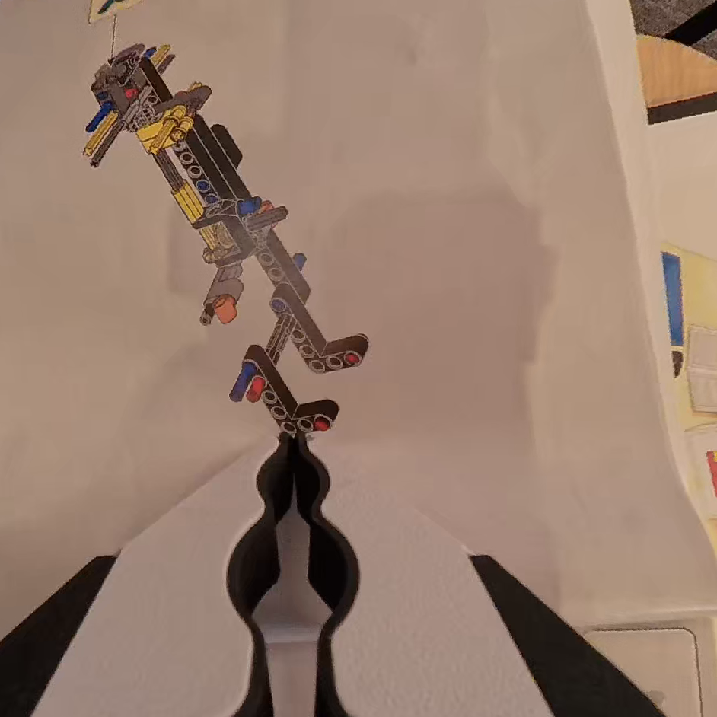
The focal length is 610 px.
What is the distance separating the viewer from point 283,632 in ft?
0.410

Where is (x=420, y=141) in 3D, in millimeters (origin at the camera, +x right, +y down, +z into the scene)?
(14, -50, 168)

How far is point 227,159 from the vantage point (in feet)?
0.582

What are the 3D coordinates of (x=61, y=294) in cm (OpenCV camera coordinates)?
(-8.4, -1.7, 17.4)

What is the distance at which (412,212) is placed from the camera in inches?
6.37

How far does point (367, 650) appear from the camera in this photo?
0.073m

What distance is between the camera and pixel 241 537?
0.306ft

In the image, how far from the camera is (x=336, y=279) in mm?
160

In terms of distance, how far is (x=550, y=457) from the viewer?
13.8 cm

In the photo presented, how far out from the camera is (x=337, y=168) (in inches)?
6.70

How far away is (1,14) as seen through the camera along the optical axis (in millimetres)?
218

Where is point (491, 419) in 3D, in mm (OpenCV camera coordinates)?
(30, 15, 143)
